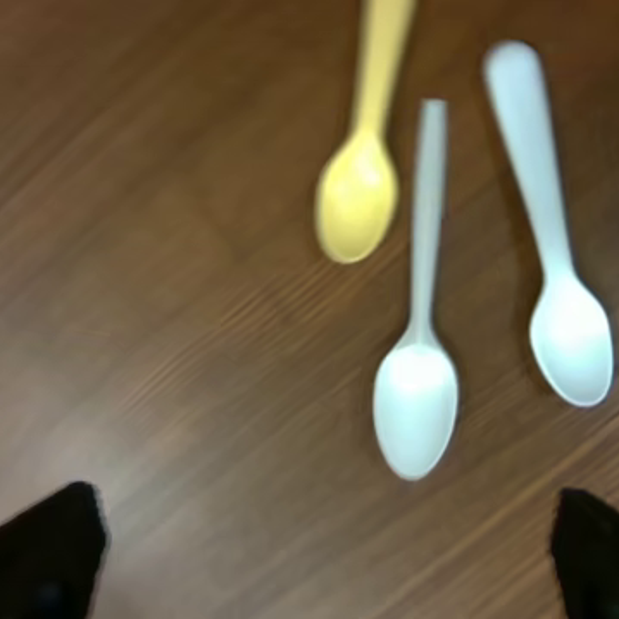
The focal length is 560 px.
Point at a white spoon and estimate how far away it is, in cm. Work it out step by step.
Position in the image: (569, 328)
Endpoints: (521, 43), (582, 405)
Size in pixels = sqrt((582 - 521)**2 + (405 - 43)**2) = 367 px
True size ~ 16.3 cm
Distance from the camera = focal length * true size / size in pixels = 560 * 16.3 / 367 = 24.9 cm
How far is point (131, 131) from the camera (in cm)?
26.9
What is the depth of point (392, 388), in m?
0.256
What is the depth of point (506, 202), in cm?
25.1
